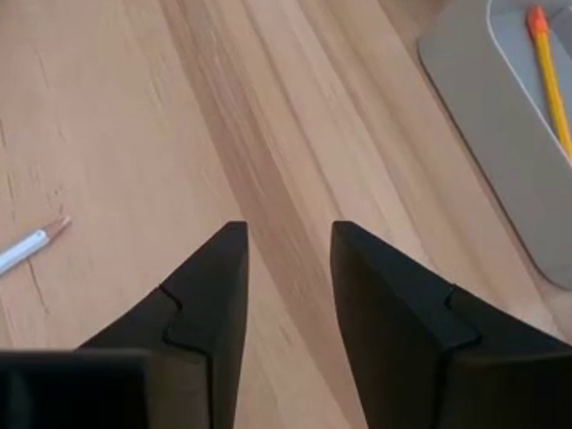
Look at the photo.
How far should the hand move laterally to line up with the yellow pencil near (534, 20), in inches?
7.4 inches right, more or less.

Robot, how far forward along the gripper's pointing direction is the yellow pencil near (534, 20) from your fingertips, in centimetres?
27.2 centimetres.

